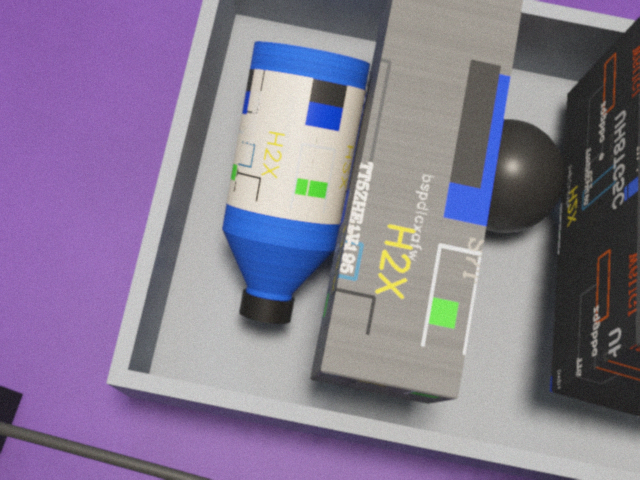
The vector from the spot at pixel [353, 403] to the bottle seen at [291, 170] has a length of 149 mm.
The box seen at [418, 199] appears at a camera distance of 476 mm.
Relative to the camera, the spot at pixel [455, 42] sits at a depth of 494 mm.
